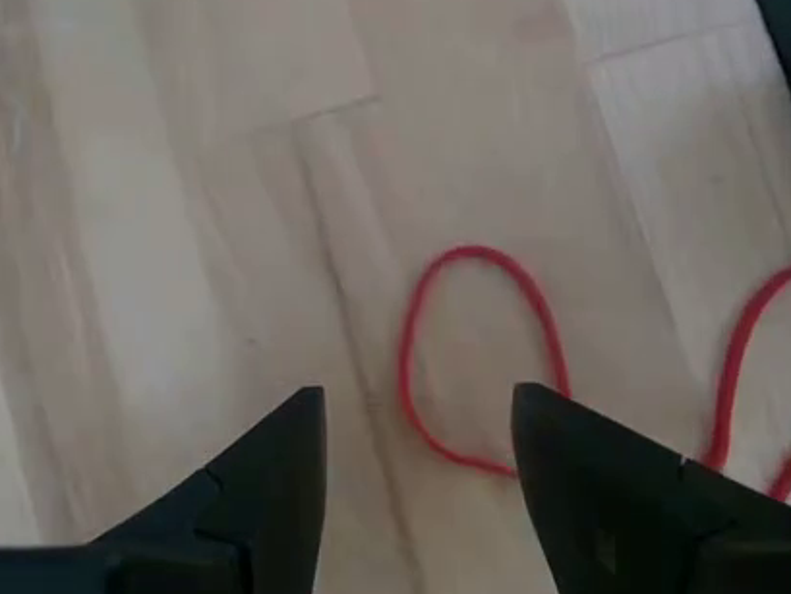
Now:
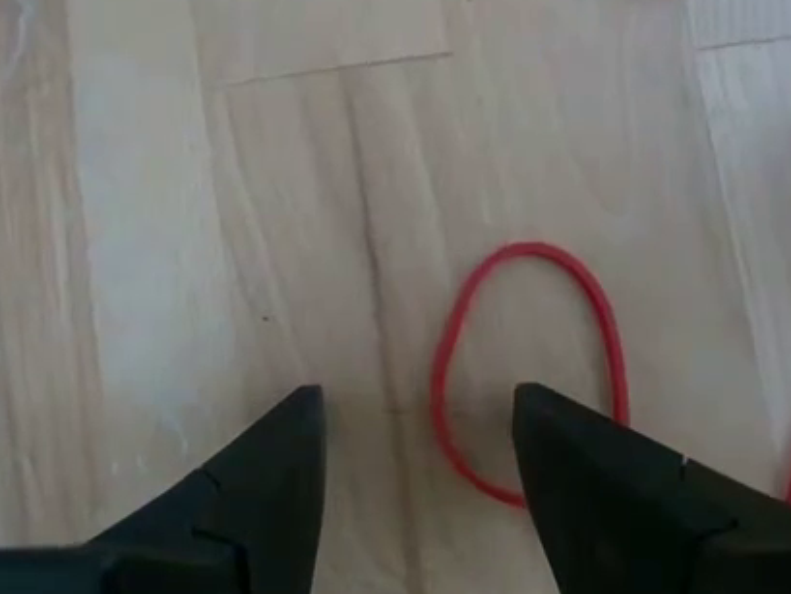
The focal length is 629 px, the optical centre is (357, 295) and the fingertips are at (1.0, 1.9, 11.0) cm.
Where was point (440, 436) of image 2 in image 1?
[411, 419]
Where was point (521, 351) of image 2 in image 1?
[472, 339]
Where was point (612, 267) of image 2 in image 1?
[538, 258]
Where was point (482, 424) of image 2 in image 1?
[445, 404]
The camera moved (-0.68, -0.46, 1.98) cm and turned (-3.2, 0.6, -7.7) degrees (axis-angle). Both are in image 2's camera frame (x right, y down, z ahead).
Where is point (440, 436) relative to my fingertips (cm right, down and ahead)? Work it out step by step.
In image 1: (411, 419)
Lens distortion: small
With the camera's turn undone = (411, 419) rotated by (3.2, -0.6, 7.7) degrees = (389, 388)
Parallax in x = 389 - 440 = -51 px
Pixels from centre = 389 - 357 = 32 px
Depth = (focal length * move right - pixels from centre * move ahead) / parallax = (629 * (-0.68) - 32 * 1.98) / (-51) = (-427.72 - 63.36) / (-51) = -491.08 / (-51) = 9.6 cm
Right of the camera = (x - centre x) * depth / focal length = (440 - 357) * 9.6 / 629 = 1.3 cm
Down from the camera = (y - centre y) * depth / focal length = (436 - 295) * 9.6 / 629 = 2.2 cm
From the fingertips = (right, down, depth) - fingertips = (1.3, 2.2, 9.6) - (1.0, 1.9, 11.0) = (0.3, 0.3, -1.4) cm
Between the fingers? yes
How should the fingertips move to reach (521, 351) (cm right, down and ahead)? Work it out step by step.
In image 1: (472, 339)
Lens distortion: small
With the camera's turn undone = (472, 339) rotated by (3.2, -0.6, 7.7) degrees = (460, 318)
Parallax in x = 460 - 521 = -61 px
Pixels from centre = 460 - 357 = 103 px
Depth = (focal length * move right - pixels from centre * move ahead) / parallax = (629 * (-0.68) - 103 * 1.98) / (-61) = (-427.72 - 203.94) / (-61) = -631.66 / (-61) = 10.4 cm
Right of the camera = (x - centre x) * depth / focal length = (521 - 357) * 10.4 / 629 = 2.7 cm
Down from the camera = (y - centre y) * depth / focal length = (351 - 295) * 10.4 / 629 = 0.9 cm
From the fingertips = (right, down, depth) - fingertips = (2.7, 0.9, 10.4) - (1.0, 1.9, 11.0) = (1.7, -1.0, -0.6) cm
Between the fingers? maybe
